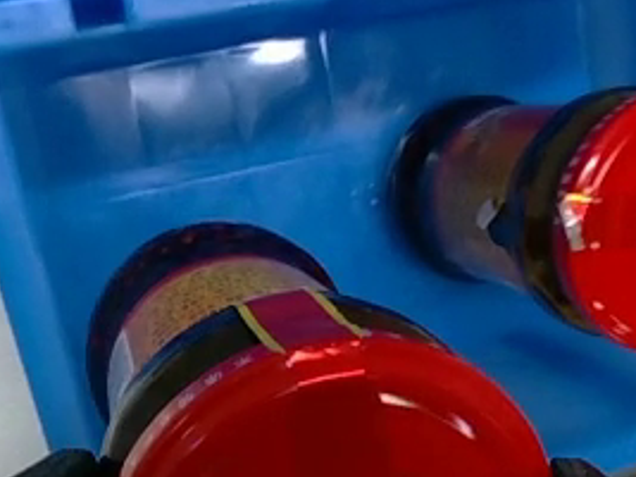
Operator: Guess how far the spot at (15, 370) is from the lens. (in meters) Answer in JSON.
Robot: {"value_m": 0.324}
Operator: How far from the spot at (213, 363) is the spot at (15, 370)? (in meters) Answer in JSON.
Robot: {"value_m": 0.220}
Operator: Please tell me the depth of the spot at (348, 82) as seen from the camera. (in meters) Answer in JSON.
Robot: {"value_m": 0.341}
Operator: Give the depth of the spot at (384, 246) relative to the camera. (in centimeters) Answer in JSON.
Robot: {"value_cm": 35.2}
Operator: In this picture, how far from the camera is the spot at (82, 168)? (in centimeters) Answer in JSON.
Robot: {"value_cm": 31.9}
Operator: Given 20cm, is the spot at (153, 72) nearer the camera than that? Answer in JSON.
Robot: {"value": false}
